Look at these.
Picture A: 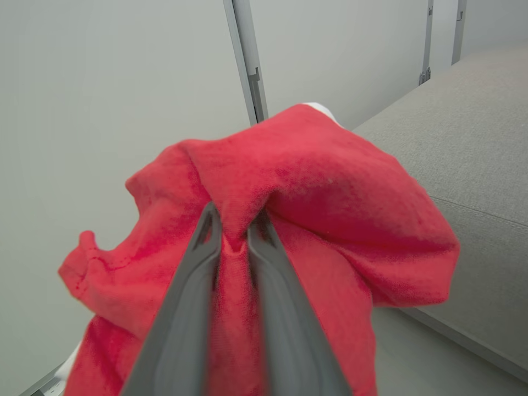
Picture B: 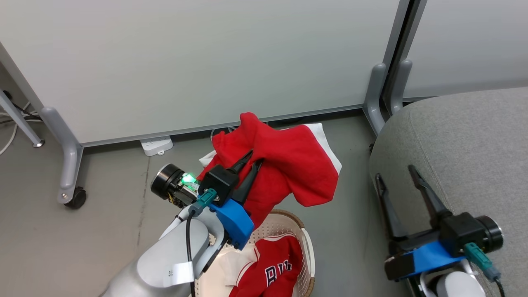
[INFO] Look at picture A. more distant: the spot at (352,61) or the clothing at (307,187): The spot at (352,61)
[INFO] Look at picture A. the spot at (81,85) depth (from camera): 18 inches
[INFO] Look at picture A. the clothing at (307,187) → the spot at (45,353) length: 30 inches
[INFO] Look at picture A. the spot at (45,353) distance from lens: 21 inches
